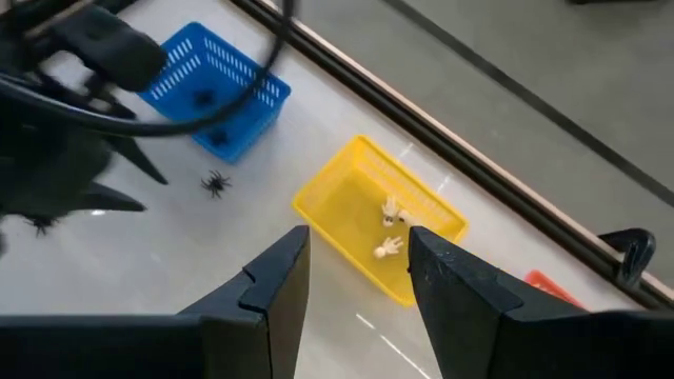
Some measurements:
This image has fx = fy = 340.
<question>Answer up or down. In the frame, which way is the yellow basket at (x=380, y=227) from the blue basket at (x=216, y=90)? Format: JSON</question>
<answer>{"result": "down"}</answer>
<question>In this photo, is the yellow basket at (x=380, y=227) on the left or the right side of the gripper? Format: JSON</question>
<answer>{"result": "right"}</answer>
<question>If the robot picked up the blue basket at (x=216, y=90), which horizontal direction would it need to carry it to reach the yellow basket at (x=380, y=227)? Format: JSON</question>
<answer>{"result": "right"}</answer>
